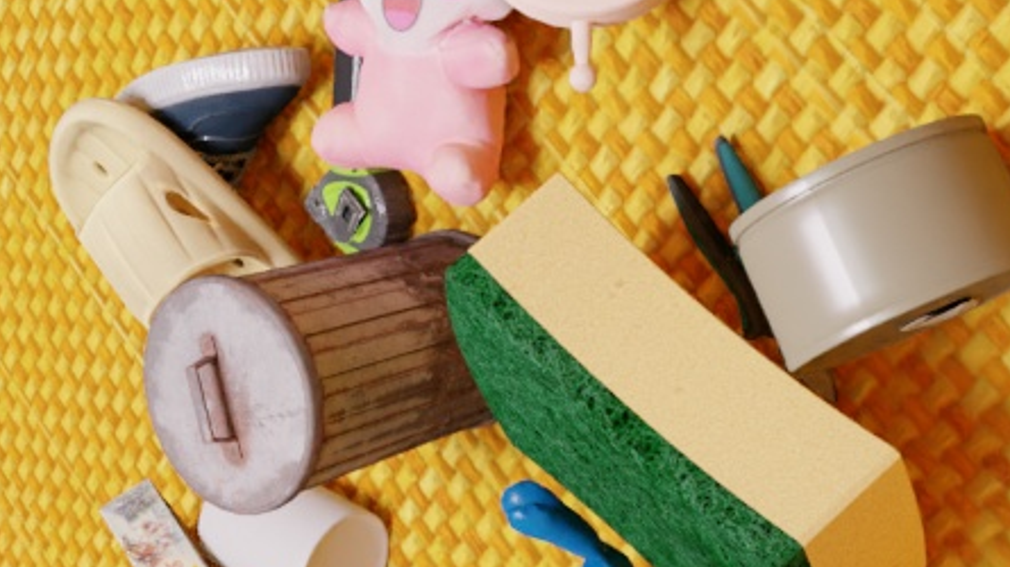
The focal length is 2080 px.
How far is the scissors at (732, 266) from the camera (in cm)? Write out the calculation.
Edge pixels: (720, 137), (832, 401)
Real span parallel to the image plane ≈ 14.7 cm
Span in the image = √((832 − 720)² + (401 − 137)²) = 287 px
Distance = focal length × real span / span in the image = 2080 × 14.7 / 287 = 106.5 cm
